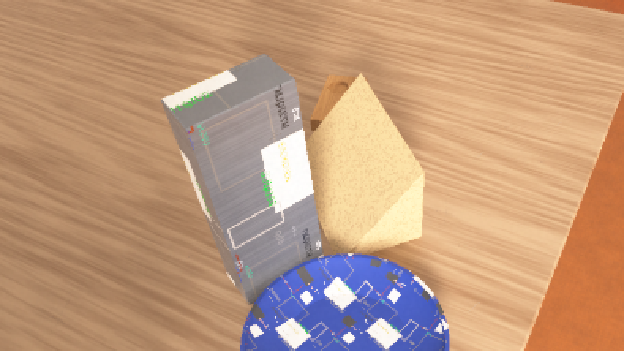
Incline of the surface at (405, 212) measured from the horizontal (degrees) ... 90 deg
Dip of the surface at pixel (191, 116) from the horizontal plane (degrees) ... 1 deg
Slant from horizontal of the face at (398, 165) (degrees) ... 46 deg
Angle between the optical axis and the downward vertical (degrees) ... 46 deg
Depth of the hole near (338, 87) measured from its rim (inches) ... 0.2 inches
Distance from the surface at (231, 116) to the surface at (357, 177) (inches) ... 7.2 inches
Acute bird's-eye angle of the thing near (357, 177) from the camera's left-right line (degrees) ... 73 deg
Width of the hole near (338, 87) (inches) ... 0.9 inches
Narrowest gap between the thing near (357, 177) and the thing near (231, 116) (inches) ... 0.4 inches
